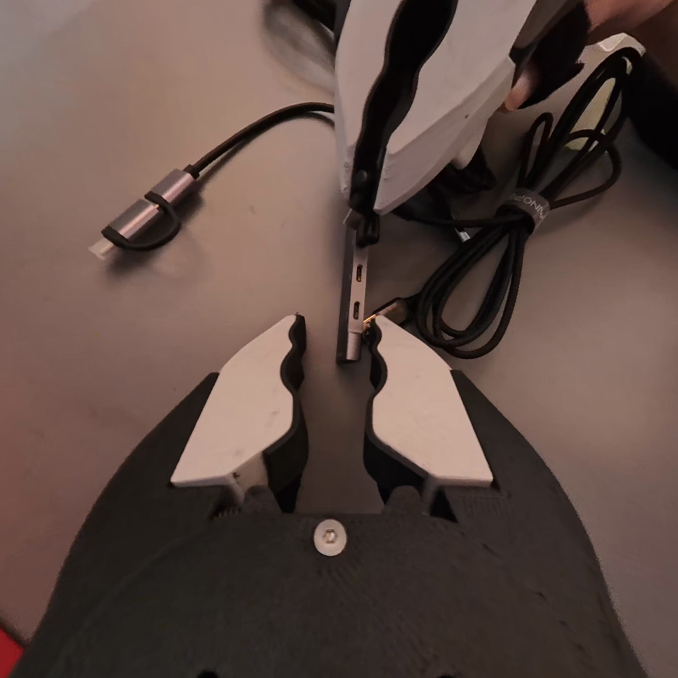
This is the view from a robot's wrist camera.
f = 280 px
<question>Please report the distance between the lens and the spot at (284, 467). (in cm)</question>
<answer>7.0</answer>
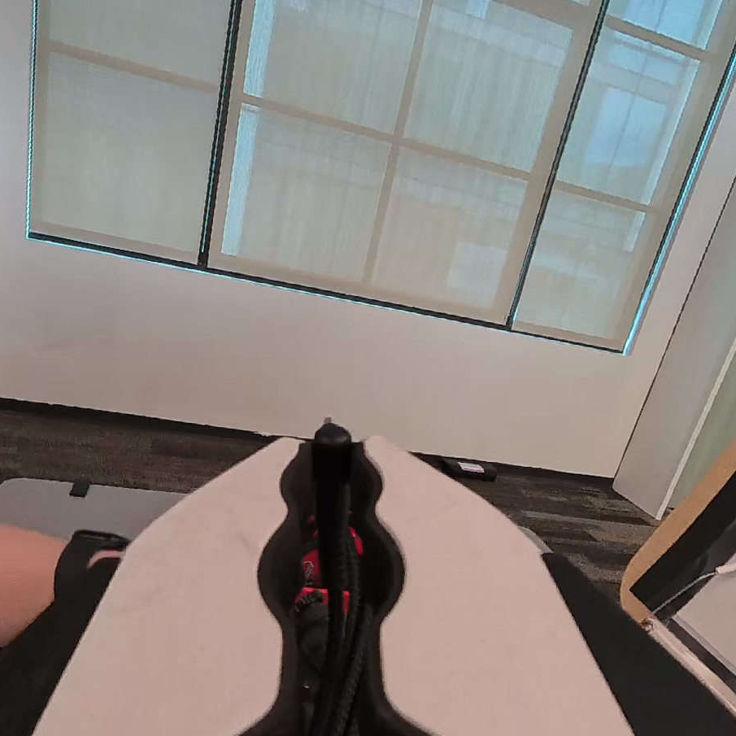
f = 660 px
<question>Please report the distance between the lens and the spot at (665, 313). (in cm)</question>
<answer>362.6</answer>
